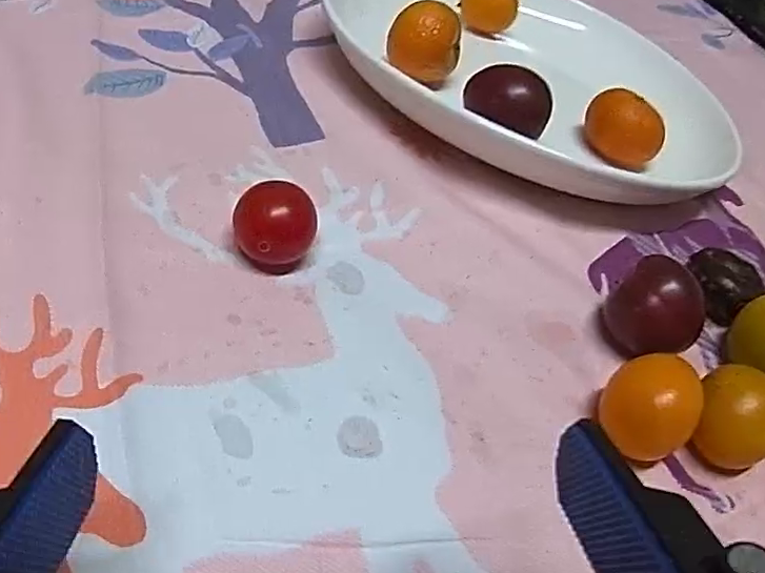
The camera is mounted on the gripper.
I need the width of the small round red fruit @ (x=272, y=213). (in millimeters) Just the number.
29
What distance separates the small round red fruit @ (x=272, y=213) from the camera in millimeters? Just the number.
218
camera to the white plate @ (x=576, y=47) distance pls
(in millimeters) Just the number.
412
